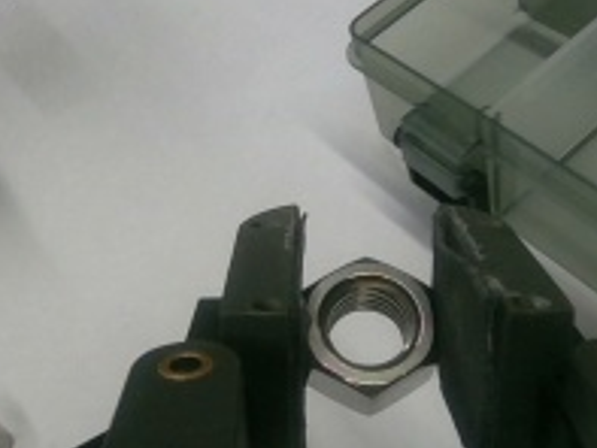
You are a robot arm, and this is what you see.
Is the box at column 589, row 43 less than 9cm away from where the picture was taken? No.
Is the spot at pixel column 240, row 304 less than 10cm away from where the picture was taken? Yes.
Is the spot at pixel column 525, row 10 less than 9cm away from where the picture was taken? No.
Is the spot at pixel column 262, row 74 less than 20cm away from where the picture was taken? No.
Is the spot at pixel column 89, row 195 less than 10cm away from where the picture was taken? No.
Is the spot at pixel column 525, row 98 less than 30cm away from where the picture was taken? Yes.
